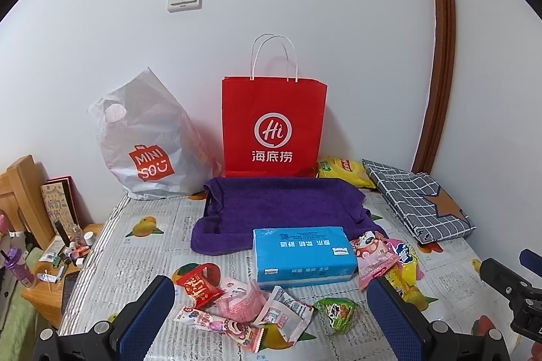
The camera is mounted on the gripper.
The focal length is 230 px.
estimated width of the blue tissue pack = 9 cm.
the white plastic bag z-depth = 44 cm.
camera proximity the small pink packet at pixel <242, 301> vs the blue tissue pack = The small pink packet.
